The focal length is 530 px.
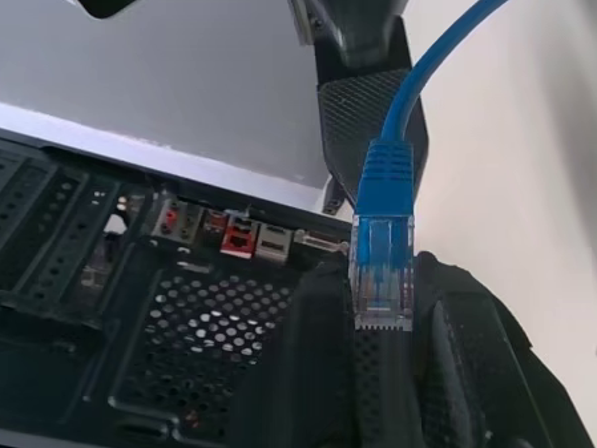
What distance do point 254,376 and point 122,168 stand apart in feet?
1.06

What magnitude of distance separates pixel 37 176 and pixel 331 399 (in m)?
0.33

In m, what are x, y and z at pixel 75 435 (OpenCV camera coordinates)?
(-0.098, 0.093, 0.235)

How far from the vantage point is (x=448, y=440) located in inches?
2.61

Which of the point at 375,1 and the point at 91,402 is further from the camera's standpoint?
the point at 91,402

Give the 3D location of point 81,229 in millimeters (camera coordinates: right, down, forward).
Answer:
(-128, 3, 320)

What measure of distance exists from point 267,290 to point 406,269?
0.24 meters

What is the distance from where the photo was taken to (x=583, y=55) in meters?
0.21

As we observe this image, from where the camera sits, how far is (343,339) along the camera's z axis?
6.9cm

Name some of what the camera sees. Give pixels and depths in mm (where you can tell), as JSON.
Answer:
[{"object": "black computer tower", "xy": [72, 306], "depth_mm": 280}, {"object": "blue ethernet cable", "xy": [384, 208]}]

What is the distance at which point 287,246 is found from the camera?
0.35 m

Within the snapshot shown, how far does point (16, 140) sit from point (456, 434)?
1.226 ft

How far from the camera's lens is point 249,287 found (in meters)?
0.32

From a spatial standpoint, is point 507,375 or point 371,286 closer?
point 507,375

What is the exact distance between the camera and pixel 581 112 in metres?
0.20

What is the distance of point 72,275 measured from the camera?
294mm

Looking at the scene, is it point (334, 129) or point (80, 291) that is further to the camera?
point (80, 291)

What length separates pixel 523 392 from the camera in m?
0.06
